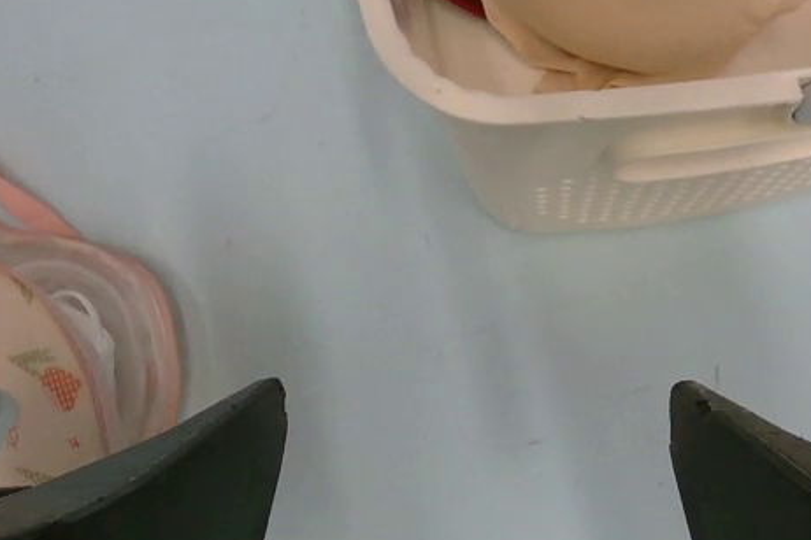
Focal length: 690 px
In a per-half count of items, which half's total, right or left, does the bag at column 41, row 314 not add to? right
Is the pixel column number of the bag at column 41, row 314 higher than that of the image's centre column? no
